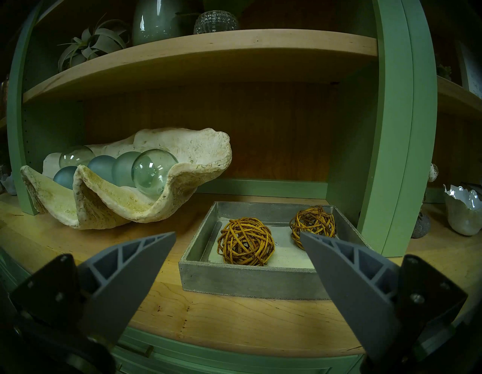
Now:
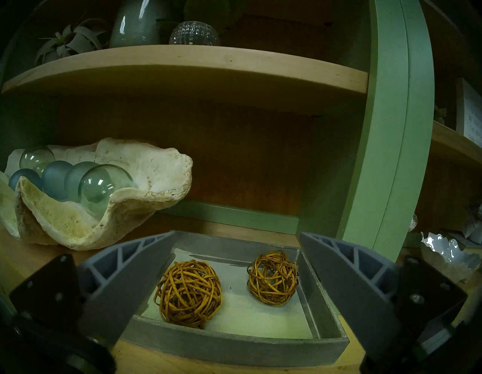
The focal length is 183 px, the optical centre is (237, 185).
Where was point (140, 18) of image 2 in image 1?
[158, 14]
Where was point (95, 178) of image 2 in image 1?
[145, 162]
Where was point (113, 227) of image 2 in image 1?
[171, 199]
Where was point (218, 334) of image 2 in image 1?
[278, 268]
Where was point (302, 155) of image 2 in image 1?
[325, 122]
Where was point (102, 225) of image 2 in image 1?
[164, 196]
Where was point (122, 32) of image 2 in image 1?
[143, 29]
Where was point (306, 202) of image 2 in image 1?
[333, 166]
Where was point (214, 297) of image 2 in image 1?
[269, 242]
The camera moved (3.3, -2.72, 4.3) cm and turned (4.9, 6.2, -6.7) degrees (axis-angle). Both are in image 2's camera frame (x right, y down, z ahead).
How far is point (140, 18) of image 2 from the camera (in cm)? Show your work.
Match in image 1: (158, 14)
Lens distortion: too large to triangulate
Estimated depth ≈ 29.7 cm
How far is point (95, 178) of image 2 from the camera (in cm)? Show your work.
Match in image 1: (145, 162)
Lens distortion: too large to triangulate
Estimated depth ≈ 28.0 cm
